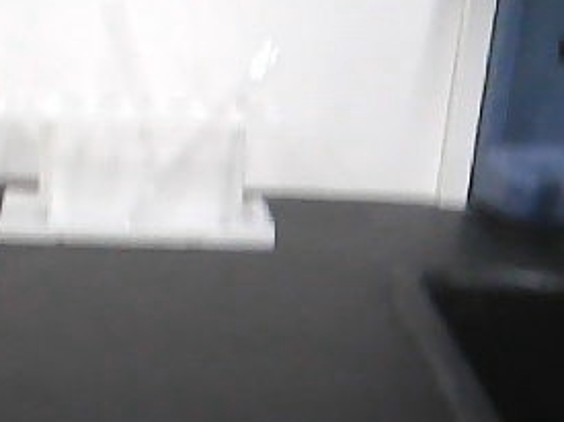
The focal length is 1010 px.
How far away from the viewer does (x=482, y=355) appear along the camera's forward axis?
2.558 feet

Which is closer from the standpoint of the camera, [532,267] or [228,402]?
[228,402]

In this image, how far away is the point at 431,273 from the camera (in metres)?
0.773

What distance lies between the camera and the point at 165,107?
797mm

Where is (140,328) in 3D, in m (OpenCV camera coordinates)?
(-0.089, 0.074, 0.635)

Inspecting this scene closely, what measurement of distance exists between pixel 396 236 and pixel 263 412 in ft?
1.096

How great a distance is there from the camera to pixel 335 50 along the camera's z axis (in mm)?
917

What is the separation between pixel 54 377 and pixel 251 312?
158 millimetres

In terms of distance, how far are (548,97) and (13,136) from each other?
474 millimetres

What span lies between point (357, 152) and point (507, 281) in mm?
227

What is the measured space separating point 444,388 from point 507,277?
0.690 feet

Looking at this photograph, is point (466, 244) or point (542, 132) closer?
point (466, 244)

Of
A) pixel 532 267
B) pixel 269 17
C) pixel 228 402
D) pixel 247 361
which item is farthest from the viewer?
pixel 269 17

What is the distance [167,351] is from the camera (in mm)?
606

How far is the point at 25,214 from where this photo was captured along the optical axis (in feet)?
2.622

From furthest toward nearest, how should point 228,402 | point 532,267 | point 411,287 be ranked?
1. point 532,267
2. point 411,287
3. point 228,402

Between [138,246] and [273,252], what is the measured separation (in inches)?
4.12

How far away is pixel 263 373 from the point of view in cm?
58.9

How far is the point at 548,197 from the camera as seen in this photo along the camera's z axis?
853mm

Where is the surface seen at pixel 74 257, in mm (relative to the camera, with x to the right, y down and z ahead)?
(-154, 34, 747)

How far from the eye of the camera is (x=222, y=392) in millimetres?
563

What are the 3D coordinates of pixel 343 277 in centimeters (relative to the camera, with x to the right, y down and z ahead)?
(4.5, 4.9, 74.9)

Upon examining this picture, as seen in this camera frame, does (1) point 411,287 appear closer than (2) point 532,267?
Yes
